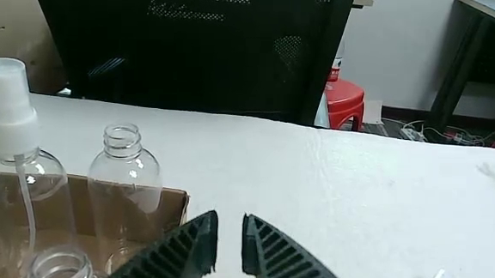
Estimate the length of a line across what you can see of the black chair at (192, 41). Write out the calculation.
Real size ≈ 45.7 cm
Edge pixels: (54, 41), (339, 41)
Size in pixels = 339 − 54 = 285 px
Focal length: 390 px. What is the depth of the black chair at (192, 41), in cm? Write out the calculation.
Depth = focal length × real size ÷ size in pixels = 390 × 45.7 ÷ 285 = 62.5 cm
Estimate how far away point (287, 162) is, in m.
0.436
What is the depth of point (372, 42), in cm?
220.2
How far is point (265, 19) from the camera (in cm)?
55.8
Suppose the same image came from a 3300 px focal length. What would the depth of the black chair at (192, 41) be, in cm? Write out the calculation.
Depth = focal length × real size ÷ size in pixels = 3300 × 45.7 ÷ 285 = 529.2 cm
